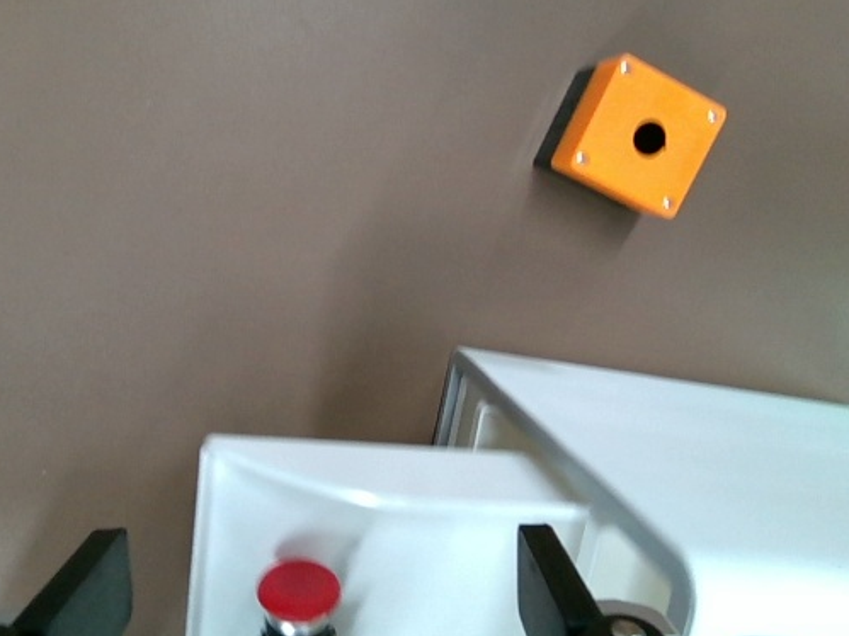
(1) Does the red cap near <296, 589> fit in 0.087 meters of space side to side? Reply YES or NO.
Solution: YES
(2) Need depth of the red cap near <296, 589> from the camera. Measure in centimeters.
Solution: Around 29.9 centimeters.
